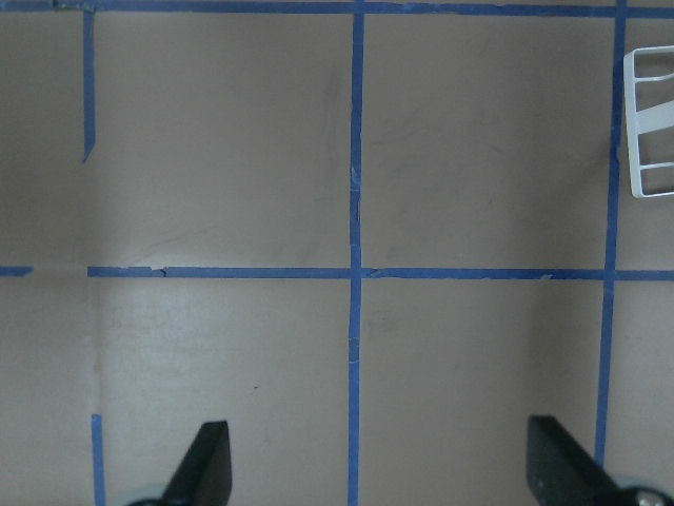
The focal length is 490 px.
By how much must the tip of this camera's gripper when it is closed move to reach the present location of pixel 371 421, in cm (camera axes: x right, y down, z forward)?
(1.6, 10.3, 30.4)

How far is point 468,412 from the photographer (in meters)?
0.464

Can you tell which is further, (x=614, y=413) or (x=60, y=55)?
(x=614, y=413)

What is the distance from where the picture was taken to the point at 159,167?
44.3 centimetres

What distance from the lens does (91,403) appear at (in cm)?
46.1

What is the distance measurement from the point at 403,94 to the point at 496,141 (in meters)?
0.095

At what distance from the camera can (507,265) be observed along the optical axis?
45.3 cm

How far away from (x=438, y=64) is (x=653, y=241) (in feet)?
0.848

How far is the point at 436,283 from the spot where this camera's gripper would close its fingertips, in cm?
30.5

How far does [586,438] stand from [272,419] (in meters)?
0.302

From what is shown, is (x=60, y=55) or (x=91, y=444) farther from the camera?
(x=91, y=444)

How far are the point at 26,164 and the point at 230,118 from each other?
0.627ft

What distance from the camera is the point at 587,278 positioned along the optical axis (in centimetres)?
45.5

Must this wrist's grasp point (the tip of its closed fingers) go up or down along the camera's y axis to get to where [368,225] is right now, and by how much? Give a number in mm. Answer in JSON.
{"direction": "up", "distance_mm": 83}

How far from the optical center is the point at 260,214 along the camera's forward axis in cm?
44.8

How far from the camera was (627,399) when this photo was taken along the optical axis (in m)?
0.464

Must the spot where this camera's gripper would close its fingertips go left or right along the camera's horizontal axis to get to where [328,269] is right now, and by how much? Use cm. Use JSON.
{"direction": "left", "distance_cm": 2.5}

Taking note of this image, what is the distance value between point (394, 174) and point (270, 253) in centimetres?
13.5

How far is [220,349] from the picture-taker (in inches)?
18.01

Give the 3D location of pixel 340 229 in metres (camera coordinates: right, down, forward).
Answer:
(-0.002, -0.019, 0.449)

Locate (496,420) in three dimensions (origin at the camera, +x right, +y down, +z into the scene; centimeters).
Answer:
(14.7, 16.3, 46.5)

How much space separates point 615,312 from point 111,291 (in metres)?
0.473

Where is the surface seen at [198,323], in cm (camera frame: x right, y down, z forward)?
(-13.5, 6.8, 45.5)

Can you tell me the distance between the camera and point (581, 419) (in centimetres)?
46.5
